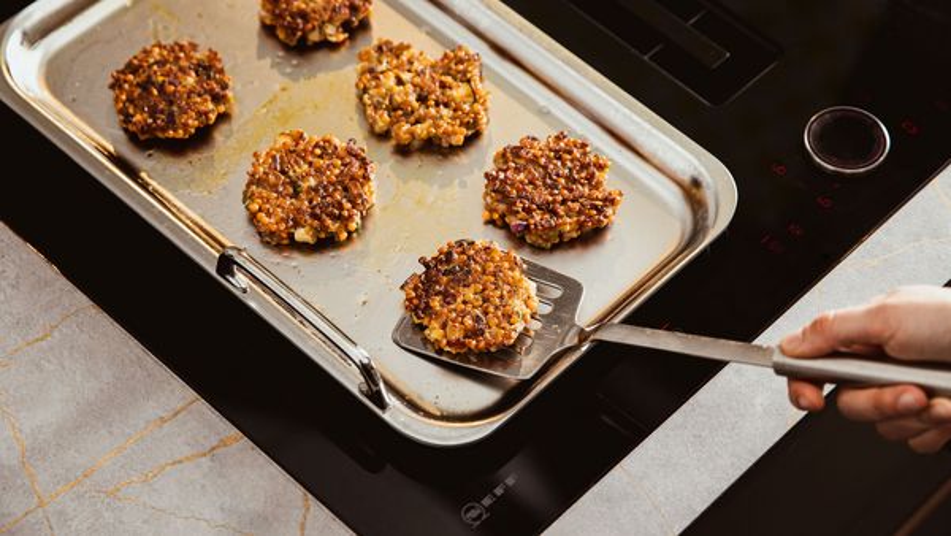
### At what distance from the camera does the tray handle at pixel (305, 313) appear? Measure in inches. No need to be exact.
I'd say 34 inches.

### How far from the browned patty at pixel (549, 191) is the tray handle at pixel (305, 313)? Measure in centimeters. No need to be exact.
Somewhere around 17 centimeters.

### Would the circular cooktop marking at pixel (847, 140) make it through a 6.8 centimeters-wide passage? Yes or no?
Yes.

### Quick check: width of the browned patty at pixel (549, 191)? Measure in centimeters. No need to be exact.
Close to 8 centimeters.

